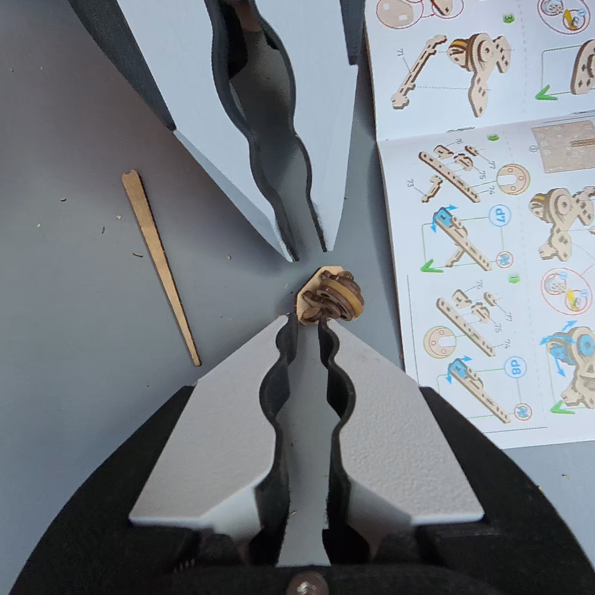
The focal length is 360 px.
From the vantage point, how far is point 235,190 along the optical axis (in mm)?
146

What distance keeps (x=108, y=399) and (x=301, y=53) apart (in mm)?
164

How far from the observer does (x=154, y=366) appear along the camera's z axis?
0.571 feet

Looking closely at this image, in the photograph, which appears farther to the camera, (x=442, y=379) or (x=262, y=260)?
(x=262, y=260)

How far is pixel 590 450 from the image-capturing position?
0.477 feet

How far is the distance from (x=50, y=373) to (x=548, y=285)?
0.242m

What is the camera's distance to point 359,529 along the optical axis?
67mm

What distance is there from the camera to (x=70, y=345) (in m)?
0.180

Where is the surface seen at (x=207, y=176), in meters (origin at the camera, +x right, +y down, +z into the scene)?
(-0.046, -0.059, 0.194)

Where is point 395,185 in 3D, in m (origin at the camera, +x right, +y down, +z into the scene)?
(0.046, -0.051, 0.175)

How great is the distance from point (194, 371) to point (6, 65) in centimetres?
19.6

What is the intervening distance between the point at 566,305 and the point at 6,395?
0.272 metres

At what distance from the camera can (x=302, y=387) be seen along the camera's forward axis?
165mm

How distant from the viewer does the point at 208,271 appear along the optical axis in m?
0.182

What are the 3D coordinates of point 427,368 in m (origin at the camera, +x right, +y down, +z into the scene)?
(0.060, 0.034, 0.160)

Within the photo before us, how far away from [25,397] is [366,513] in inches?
7.32

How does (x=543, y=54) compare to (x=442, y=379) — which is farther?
(x=543, y=54)

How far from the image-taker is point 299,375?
166 millimetres

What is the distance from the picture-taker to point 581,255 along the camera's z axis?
0.162m

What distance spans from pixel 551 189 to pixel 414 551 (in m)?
0.177
